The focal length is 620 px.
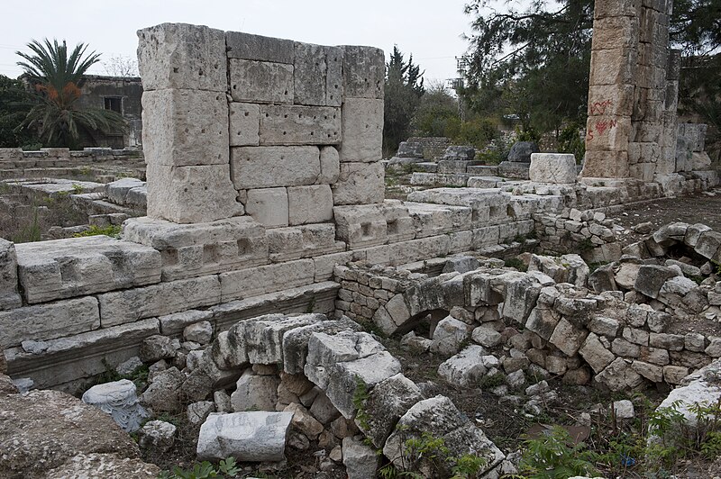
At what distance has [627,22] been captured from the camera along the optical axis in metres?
12.4

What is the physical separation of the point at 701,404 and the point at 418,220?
15.5ft

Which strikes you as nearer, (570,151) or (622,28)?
(622,28)

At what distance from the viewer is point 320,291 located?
6926 mm

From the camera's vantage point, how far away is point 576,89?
18.8m

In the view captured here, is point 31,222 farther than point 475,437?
Yes

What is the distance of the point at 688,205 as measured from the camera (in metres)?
13.1

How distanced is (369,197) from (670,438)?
4.84 meters

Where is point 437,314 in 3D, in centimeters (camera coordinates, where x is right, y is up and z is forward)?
(81, -79, 650)

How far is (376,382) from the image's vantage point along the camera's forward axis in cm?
395

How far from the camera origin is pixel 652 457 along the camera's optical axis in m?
3.29

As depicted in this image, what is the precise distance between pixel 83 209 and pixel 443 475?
33.9 ft

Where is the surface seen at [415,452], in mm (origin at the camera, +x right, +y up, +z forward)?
(317, -1221, 3531)

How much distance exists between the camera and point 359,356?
424cm

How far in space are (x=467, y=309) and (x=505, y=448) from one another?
199 cm

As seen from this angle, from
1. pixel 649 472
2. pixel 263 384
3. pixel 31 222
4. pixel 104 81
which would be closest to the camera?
pixel 649 472

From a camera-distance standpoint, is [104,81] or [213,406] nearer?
[213,406]

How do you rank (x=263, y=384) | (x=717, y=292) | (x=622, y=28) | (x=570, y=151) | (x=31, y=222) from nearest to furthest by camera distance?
(x=263, y=384) < (x=717, y=292) < (x=31, y=222) < (x=622, y=28) < (x=570, y=151)

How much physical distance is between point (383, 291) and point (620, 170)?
8.34 m

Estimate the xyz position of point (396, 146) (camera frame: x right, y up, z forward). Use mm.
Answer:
(1803, 4726, 31234)

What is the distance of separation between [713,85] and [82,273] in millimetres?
20196

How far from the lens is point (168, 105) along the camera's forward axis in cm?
595

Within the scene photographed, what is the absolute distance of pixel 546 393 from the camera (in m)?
5.02
